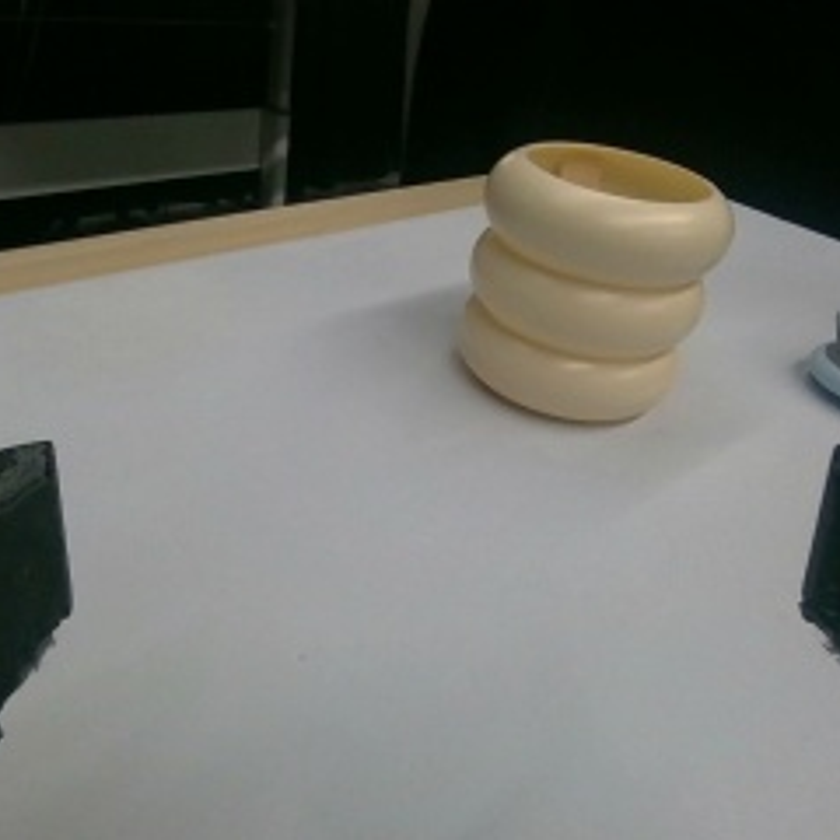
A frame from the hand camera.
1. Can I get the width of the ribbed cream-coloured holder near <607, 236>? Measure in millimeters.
about 95 mm
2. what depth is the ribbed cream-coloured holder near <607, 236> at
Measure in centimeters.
about 28.4 cm
